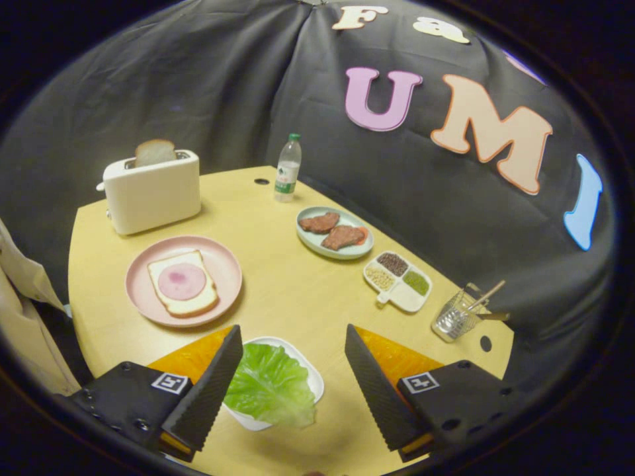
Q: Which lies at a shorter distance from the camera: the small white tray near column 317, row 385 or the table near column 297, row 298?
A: Weighing the small white tray near column 317, row 385 against the table near column 297, row 298 for camera distance, the nearer is the small white tray.
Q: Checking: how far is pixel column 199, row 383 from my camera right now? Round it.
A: In this image, the depth of pixel column 199, row 383 is roughly 6 centimetres.
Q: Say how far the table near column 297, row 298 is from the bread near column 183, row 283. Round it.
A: The straight-line distance between the table near column 297, row 298 and the bread near column 183, row 283 is 19 centimetres.
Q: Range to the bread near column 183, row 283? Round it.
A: The bread near column 183, row 283 is at a depth of 28 centimetres.
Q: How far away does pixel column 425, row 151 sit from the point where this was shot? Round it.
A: In this image, the depth of pixel column 425, row 151 is roughly 51 centimetres.
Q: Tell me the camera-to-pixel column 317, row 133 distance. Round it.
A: Seen from the camera, pixel column 317, row 133 lies at a depth of 75 centimetres.
